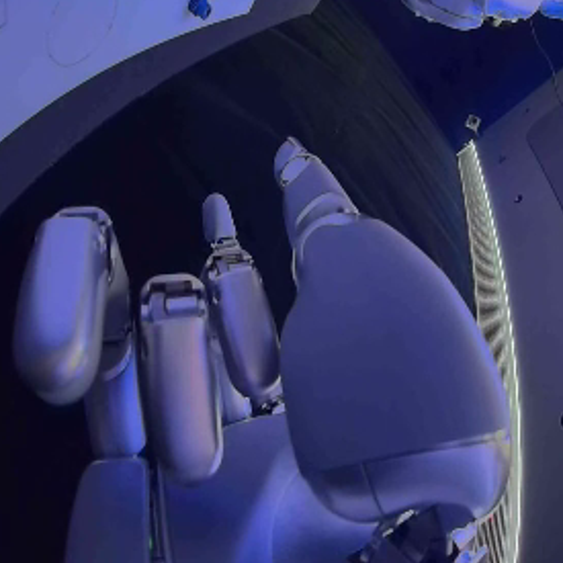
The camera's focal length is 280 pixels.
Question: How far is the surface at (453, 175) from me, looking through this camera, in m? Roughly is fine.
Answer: 2.15 m

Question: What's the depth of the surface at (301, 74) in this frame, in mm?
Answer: 1146 mm

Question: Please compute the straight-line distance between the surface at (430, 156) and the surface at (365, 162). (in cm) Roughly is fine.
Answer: 106 cm

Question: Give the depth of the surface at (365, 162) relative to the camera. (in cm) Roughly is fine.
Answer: 127 cm

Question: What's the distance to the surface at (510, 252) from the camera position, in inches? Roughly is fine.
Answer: 57 in

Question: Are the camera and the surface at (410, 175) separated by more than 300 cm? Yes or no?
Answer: No

